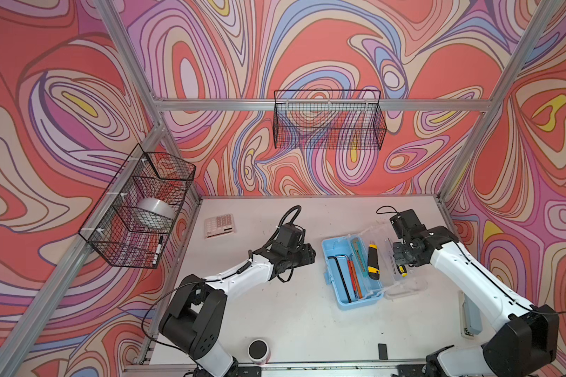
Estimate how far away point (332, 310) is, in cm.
88.3
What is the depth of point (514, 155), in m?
0.83
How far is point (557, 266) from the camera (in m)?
0.69
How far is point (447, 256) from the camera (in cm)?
53.1
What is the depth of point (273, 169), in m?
1.16
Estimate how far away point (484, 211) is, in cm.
98.5
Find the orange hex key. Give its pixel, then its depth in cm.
(358, 286), 93.4 cm
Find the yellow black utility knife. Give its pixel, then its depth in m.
(374, 273), 0.881 m
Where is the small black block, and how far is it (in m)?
(383, 352), 0.795 m
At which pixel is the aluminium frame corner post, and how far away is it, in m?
(467, 157), 1.089 m
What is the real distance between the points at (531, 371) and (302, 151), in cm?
95.5
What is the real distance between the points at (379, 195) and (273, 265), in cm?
82.1
